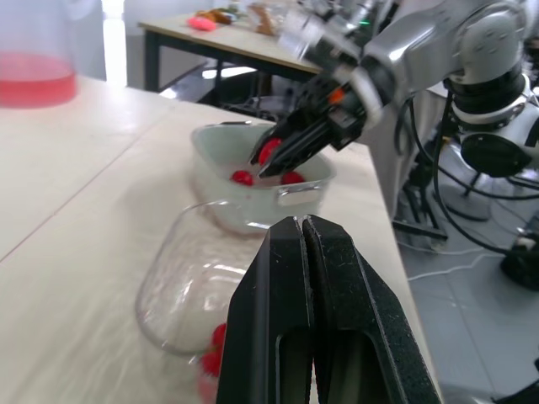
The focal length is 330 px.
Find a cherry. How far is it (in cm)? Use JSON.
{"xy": [244, 176], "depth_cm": 39.1}
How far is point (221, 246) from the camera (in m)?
0.340
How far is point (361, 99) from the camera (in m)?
0.263
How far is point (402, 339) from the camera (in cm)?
5.7
